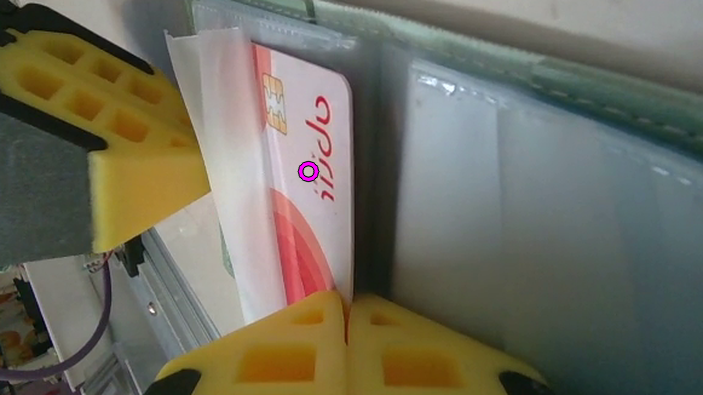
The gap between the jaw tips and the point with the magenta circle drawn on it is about 1.2 inches.
